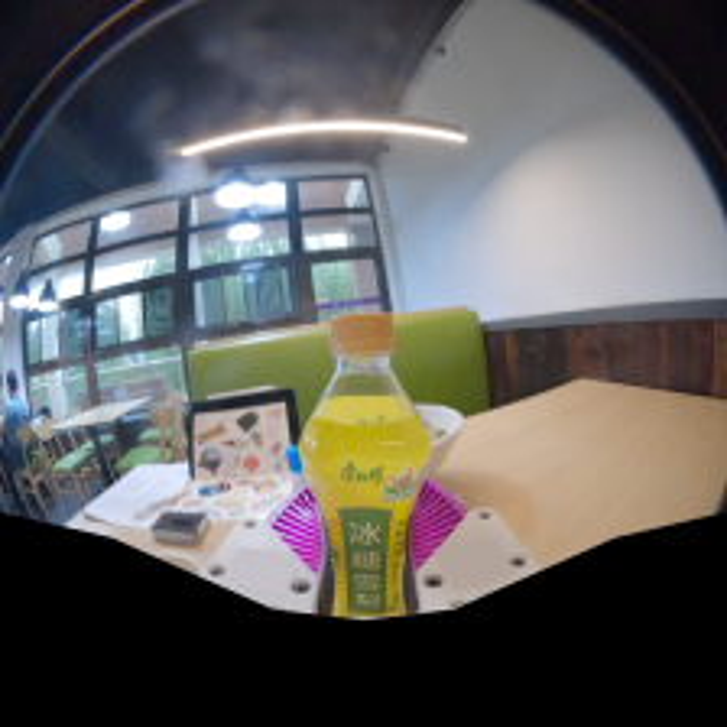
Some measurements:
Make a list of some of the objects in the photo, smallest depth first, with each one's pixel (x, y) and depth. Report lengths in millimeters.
1. small gray box: [170, 527]; 264 mm
2. white bowl: [446, 420]; 408 mm
3. linear ceiling light: [410, 128]; 858 mm
4. green bench seat: [439, 358]; 1267 mm
5. wooden chair: [157, 452]; 1496 mm
6. wooden chair: [176, 430]; 1734 mm
7. green bench seat: [150, 436]; 1861 mm

